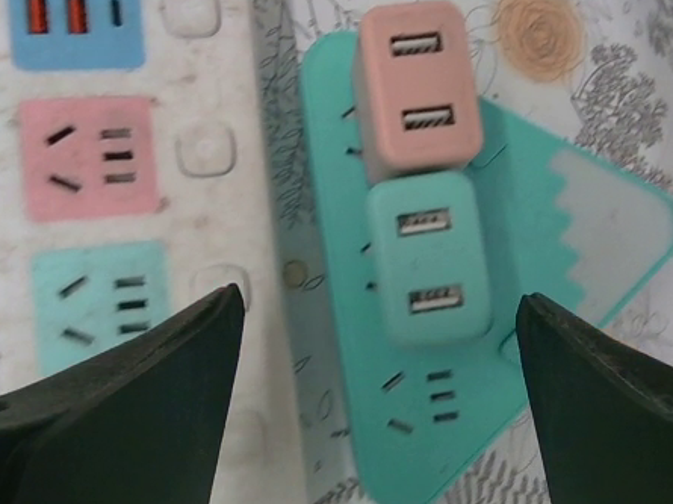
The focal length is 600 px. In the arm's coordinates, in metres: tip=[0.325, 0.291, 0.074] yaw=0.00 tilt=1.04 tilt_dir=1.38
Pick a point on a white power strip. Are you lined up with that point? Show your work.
White power strip: at (112, 50)
Going straight down, the gripper lands at: (378, 305)
Gap right in the picture ≈ -0.070 m
Gap up in the picture ≈ 0.071 m
Picture right, in the arm's axes = (cos(yaw), sin(yaw)) = (cos(0.00), sin(0.00)) = (1.000, 0.000)
Picture up, in the arm's axes = (-sin(yaw), cos(yaw)) = (0.000, 1.000)
Move = gap right · picture right + gap up · picture up = -0.070 · (1.000, 0.000) + 0.071 · (0.000, 1.000) = (-0.070, 0.071) m
New position = tip + move = (0.325, 0.291) + (-0.070, 0.071) = (0.255, 0.362) m
Length of the move = √((-0.070)² + 0.071²) = 0.100 m
Lined up (within 0.02 m)? 0.100 ≥ 0.02, so no
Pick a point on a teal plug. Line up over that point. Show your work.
Teal plug: at (421, 262)
Going straight down, the gripper lands at: (378, 305)
Gap right in the picture ≈ 0.006 m
Gap up in the picture ≈ 0.009 m
Picture right, in the arm's axes = (cos(yaw), sin(yaw)) = (cos(0.00), sin(0.00)) = (1.000, 0.000)
Picture up, in the arm's axes = (-sin(yaw), cos(yaw)) = (0.000, 1.000)
Move = gap right · picture right + gap up · picture up = 0.006 · (1.000, 0.000) + 0.009 · (0.000, 1.000) = (0.006, 0.009) m
New position = tip + move = (0.325, 0.291) + (0.006, 0.009) = (0.331, 0.300) m
Length of the move = √(0.006² + 0.009²) = 0.011 m
Already lined up (within 0.02 m)? 0.011 < 0.02, so yes
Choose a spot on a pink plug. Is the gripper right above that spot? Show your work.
Pink plug: at (418, 90)
Going straight down, the gripper lands at: (378, 305)
Gap right in the picture ≈ 0.004 m
Gap up in the picture ≈ 0.050 m
Picture right, in the arm's axes = (cos(yaw), sin(yaw)) = (cos(0.00), sin(0.00)) = (1.000, 0.000)
Picture up, in the arm's axes = (-sin(yaw), cos(yaw)) = (0.000, 1.000)
Move = gap right · picture right + gap up · picture up = 0.004 · (1.000, 0.000) + 0.050 · (0.000, 1.000) = (0.004, 0.050) m
New position = tip + move = (0.325, 0.291) + (0.004, 0.050) = (0.329, 0.341) m
Length of the move = √(0.004² + 0.050²) = 0.050 m
Lined up (within 0.02 m)? 0.050 ≥ 0.02, so no
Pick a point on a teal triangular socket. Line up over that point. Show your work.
Teal triangular socket: at (602, 247)
Going straight down, the gripper lands at: (378, 305)
Gap right in the picture ≈ 0.080 m
Gap up in the picture ≈ 0.019 m
Picture right, in the arm's axes = (cos(yaw), sin(yaw)) = (cos(0.00), sin(0.00)) = (1.000, 0.000)
Picture up, in the arm's axes = (-sin(yaw), cos(yaw)) = (0.000, 1.000)
Move = gap right · picture right + gap up · picture up = 0.080 · (1.000, 0.000) + 0.019 · (0.000, 1.000) = (0.080, 0.019) m
New position = tip + move = (0.325, 0.291) + (0.080, 0.019) = (0.405, 0.310) m
Length of the move = √(0.080² + 0.019²) = 0.082 m
Already lined up (within 0.02 m)? 0.082 ≥ 0.02, so no
